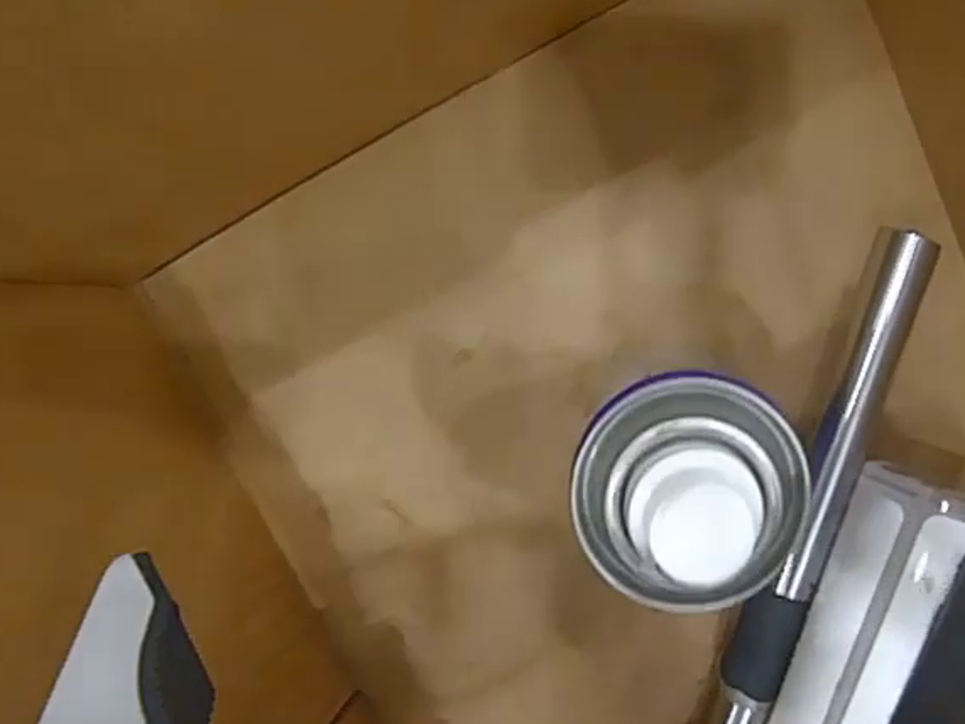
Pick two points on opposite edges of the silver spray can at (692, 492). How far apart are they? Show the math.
Physical span ≈ 4.4 cm
Endpoints: (572, 492), (806, 492)
Span in pixels = 806 - 572 = 234 px
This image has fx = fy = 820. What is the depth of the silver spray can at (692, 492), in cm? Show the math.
Depth = focal length * physical span / span in pixels = 820 * 4.4 / 234 = 15.4 cm
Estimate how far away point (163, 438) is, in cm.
22.8
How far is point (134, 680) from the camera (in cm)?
9.5
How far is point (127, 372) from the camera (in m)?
0.225
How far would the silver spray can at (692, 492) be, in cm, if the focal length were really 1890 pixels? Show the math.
Depth = focal length * physical span / span in pixels = 1890 * 4.4 / 234 = 35.5 cm
